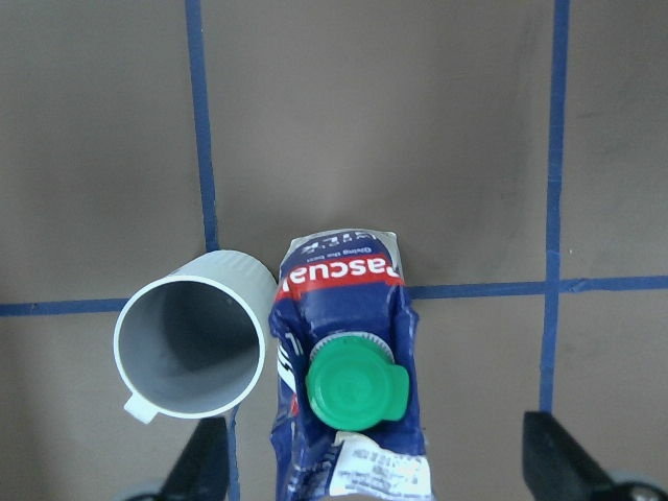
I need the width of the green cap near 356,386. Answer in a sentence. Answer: The green cap near 356,386 has a width of 3 centimeters.
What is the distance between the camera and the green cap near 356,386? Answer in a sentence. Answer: The green cap near 356,386 sits 16 centimeters from the camera.
